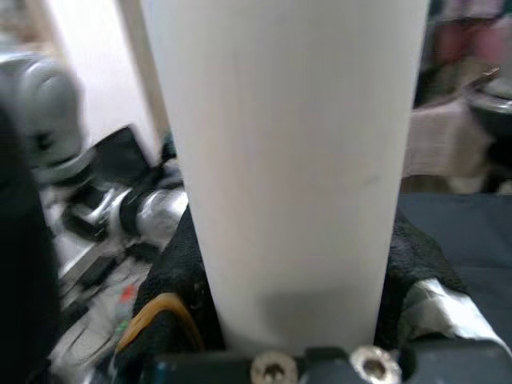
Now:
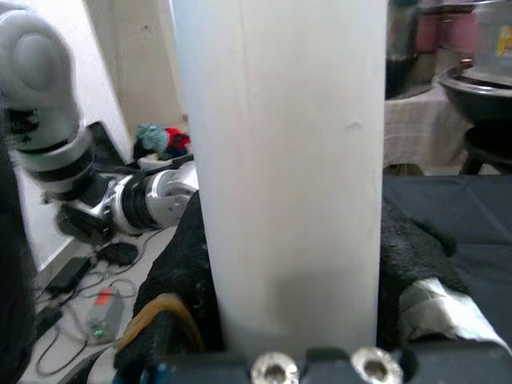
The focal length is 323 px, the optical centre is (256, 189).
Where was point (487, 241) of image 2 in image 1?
[488, 263]
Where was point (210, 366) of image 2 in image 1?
on the gripper
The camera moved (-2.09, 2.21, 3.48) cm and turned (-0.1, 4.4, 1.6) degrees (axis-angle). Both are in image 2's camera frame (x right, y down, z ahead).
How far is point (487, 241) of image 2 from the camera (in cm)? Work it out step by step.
Match in image 1: (488, 263)
Lens distortion: small
With the camera's turn undone = (488, 263) rotated by (0.1, -4.4, -1.6) degrees = (454, 253)
Shift in x = 454 - 487 = -33 px
Pixels from centre = 454 - 256 = 198 px
Depth = (focal length · move right - pixels from centre · move ahead) / shift = (323 · (-2.09) - 198 · 3.48) / (-33) = (-675.07 - 689.04) / (-33) = -1364.11 / (-33) = 41.3 cm
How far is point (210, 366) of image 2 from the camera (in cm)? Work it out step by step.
Match in image 1: it moves with the camera, so can't triangulate
Depth ≈ 5.5 cm
